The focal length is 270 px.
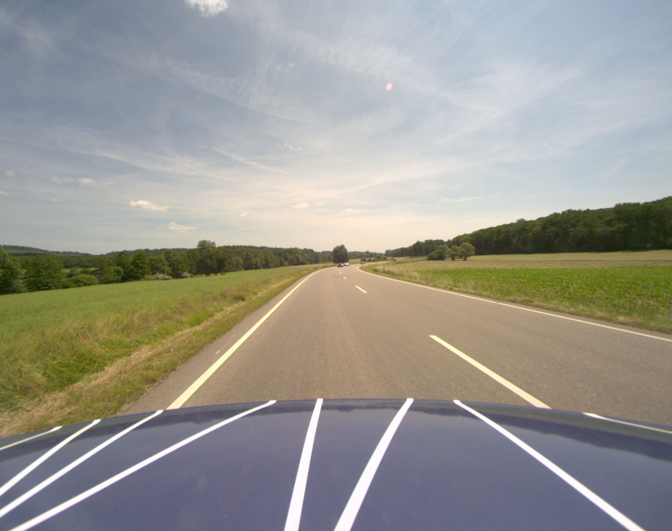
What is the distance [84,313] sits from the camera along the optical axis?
1189 centimetres

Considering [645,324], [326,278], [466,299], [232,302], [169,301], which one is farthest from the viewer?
[326,278]

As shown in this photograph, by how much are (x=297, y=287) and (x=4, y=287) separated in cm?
10673

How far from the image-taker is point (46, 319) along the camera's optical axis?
960 centimetres

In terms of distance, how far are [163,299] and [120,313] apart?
532 centimetres

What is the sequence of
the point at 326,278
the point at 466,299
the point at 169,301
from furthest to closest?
the point at 326,278, the point at 169,301, the point at 466,299

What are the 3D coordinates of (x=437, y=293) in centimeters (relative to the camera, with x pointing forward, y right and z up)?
(1386, 506, -140)

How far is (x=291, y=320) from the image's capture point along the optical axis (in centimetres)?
775

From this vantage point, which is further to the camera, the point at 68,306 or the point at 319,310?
the point at 68,306

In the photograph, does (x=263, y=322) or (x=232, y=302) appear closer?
(x=263, y=322)

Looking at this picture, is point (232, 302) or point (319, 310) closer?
point (319, 310)

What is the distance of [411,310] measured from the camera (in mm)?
9247

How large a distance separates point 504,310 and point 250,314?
8.33m

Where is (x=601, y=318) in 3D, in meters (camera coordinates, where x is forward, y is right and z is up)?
(7.31, 6.79, -1.37)

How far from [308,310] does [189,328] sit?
3.87 metres

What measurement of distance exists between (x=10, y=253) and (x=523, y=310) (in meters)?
118

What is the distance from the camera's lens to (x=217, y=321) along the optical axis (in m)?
8.44

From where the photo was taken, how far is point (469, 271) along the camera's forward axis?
4687cm

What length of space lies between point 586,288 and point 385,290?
16.0 metres

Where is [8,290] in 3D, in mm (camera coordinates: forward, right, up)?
(71079, -94858, -7031)

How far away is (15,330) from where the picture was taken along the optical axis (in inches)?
322

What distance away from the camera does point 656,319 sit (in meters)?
7.29

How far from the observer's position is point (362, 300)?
11.6 meters
